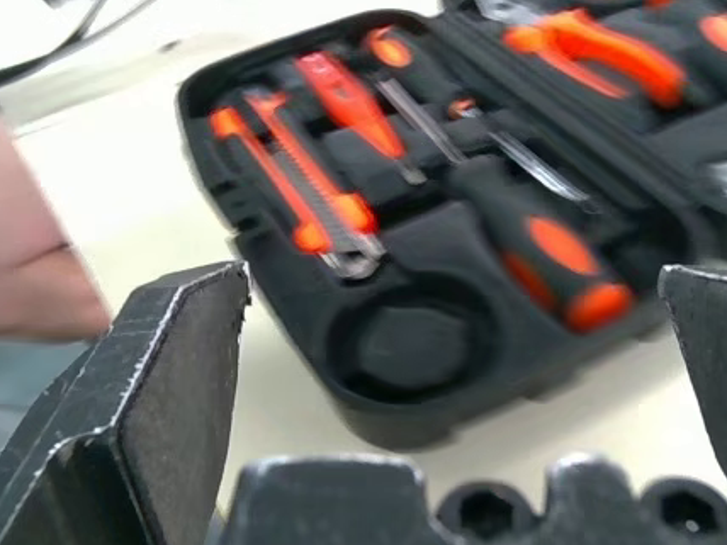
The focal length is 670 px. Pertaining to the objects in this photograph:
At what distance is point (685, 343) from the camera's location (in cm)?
9.4

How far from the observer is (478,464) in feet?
0.638

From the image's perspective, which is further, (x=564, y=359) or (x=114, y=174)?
(x=114, y=174)

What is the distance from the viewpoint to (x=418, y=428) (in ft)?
0.647

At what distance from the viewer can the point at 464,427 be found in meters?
0.203

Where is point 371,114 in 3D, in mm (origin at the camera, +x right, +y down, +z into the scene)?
(4, -74, 312)

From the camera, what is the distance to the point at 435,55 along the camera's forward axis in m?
0.341

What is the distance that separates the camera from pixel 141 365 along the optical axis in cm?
6.6

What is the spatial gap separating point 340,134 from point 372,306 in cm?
10.2

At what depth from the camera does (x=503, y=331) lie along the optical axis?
211 mm

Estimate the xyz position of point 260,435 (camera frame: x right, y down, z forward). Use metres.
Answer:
(-0.033, 0.053, 0.221)

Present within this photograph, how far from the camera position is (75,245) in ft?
1.037

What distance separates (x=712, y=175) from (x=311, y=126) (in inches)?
6.94

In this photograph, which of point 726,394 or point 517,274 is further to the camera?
point 517,274

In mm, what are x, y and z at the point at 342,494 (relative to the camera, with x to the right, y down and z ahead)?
(-2, 17, 51)

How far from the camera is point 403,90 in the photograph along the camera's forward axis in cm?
32.5

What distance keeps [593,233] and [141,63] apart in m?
0.309

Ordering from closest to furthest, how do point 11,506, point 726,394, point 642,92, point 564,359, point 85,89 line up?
point 11,506, point 726,394, point 564,359, point 642,92, point 85,89

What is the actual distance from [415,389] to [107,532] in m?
0.147

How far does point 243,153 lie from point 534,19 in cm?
17.4

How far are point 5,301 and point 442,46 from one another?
65.5 cm

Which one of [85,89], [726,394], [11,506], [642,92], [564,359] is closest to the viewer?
[11,506]

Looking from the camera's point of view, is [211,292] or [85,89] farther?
[85,89]
